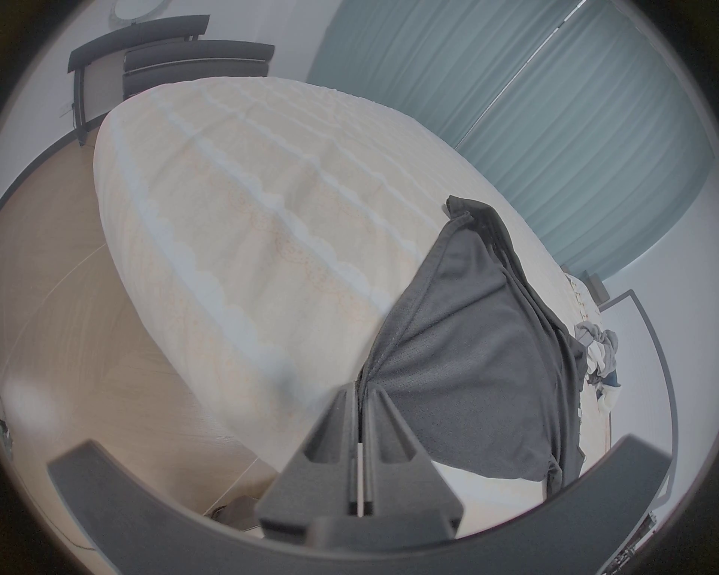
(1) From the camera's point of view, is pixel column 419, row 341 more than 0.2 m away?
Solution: No
